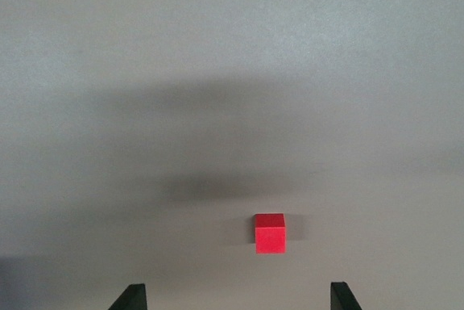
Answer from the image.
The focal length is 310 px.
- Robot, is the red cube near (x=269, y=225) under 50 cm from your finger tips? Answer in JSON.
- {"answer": true}
